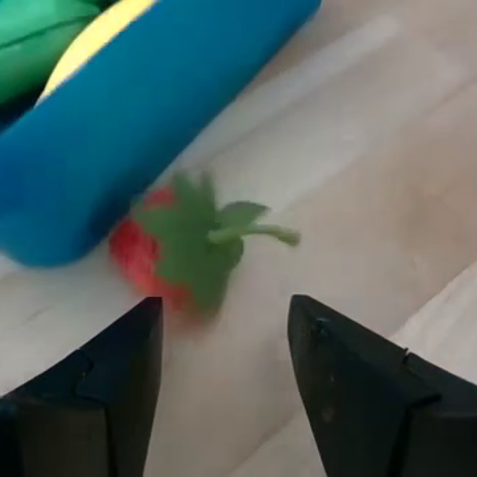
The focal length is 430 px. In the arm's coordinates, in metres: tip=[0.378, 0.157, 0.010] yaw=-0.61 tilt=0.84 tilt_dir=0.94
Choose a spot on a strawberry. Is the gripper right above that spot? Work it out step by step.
Strawberry: at (176, 244)
Going straight down, the gripper lands at: (210, 333)
Error right in the image ≈ -0.009 m
Error up in the image ≈ 0.020 m
Image right, in the arm's axes = (cos(yaw), sin(yaw)) = (cos(-0.61), sin(-0.61)) = (0.820, -0.573)
Image up, in the arm's axes = (-sin(yaw), cos(yaw)) = (0.573, 0.820)
Move = error right × image right + error up × image up = -0.009 × (0.820, -0.573) + 0.020 × (0.573, 0.820) = (0.004, 0.022) m
Goal = tip + move = (0.378, 0.157) + (0.004, 0.022) = (0.382, 0.179) m
Length of the move = √(0.004² + 0.022²) = 0.022 m
Lined up (within 0.02 m)? 0.022 ≥ 0.02, so no
